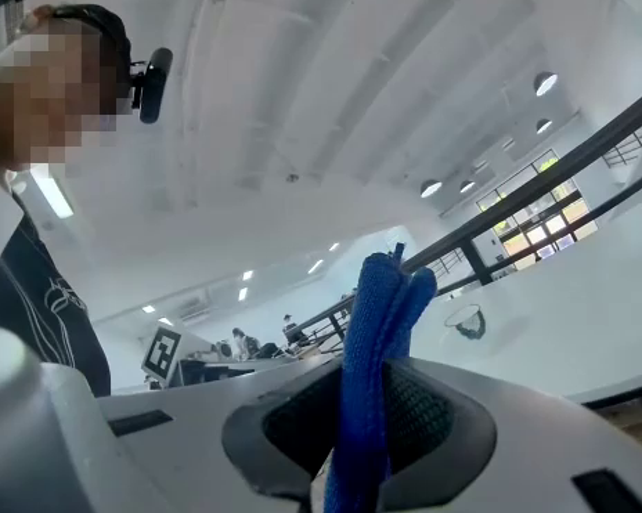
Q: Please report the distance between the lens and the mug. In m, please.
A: not visible
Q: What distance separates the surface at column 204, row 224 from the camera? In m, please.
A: 3.54m
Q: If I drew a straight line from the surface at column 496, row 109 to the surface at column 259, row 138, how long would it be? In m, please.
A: 6.04m
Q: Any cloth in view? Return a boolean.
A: true
